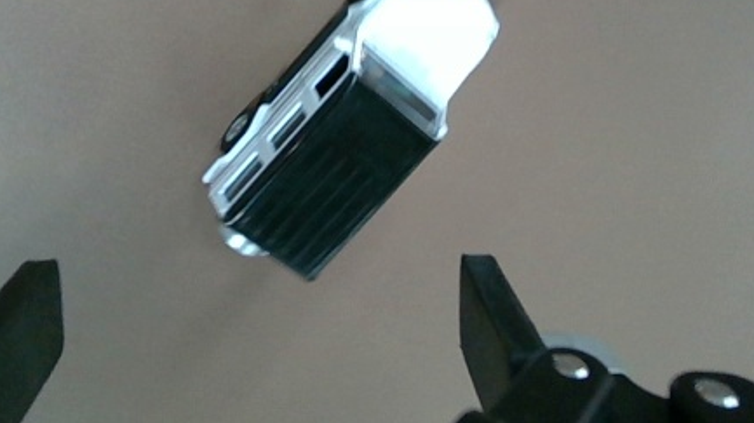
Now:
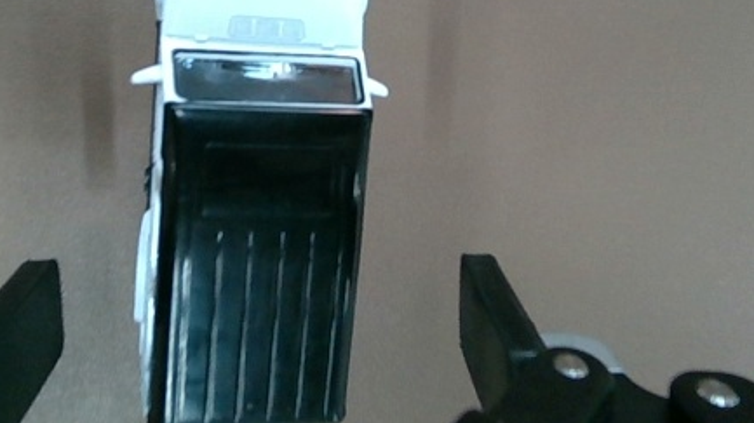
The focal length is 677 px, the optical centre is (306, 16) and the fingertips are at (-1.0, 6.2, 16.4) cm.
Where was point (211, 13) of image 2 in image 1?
[391, 36]
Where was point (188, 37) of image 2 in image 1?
[374, 40]
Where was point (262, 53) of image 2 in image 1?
[403, 77]
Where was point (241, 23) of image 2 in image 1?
[401, 53]
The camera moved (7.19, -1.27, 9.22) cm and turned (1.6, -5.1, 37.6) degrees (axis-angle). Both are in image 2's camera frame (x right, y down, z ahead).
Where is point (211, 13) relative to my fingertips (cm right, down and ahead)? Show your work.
In image 1: (391, 36)
Lens distortion: small
Corrected for the turn = (391, 36) rotated by (-1.6, 5.1, -37.6) degrees = (449, -22)
Shift in x = 449 - 211 = 238 px
Pixels from centre = 449 - 306 = 143 px
Depth = (focal length * move right - pixels from centre * move ahead) / shift = (677 * 7.19 - 143 * 9.22) / 238 = (4867.63 - 1318.46) / 238 = 3549.17 / 238 = 14.9 cm
Right of the camera = (x - centre x) * depth / focal length = (211 - 306) * 14.9 / 677 = -2.1 cm
Down from the camera = (y - centre y) * depth / focal length = (13 - 16) * 14.9 / 677 = -0.1 cm
Offset = (right, down, depth) - fingertips = (-2.1, -0.1, 14.9) - (-1.0, 6.2, 16.4) = (-1.1, -6.3, -1.5) cm
If I closed now, would that point be between the fingertips? no
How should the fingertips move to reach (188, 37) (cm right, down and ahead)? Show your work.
In image 1: (374, 40)
Lens distortion: small
Corrected for the turn = (374, 40) rotated by (-1.6, 5.1, -37.6) degrees = (438, -8)
Shift in x = 438 - 188 = 250 px
Pixels from centre = 438 - 306 = 132 px
Depth = (focal length * move right - pixels from centre * move ahead) / shift = (677 * 7.19 - 132 * 9.22) / 250 = (4867.63 - 1217.04) / 250 = 3650.59 / 250 = 14.6 cm
Right of the camera = (x - centre x) * depth / focal length = (188 - 306) * 14.6 / 677 = -2.5 cm
Down from the camera = (y - centre y) * depth / focal length = (37 - 16) * 14.6 / 677 = 0.5 cm
Offset = (right, down, depth) - fingertips = (-2.5, 0.5, 14.6) - (-1.0, 6.2, 16.4) = (-1.5, -5.7, -1.8) cm
If I closed now, would that point be between the fingertips? no
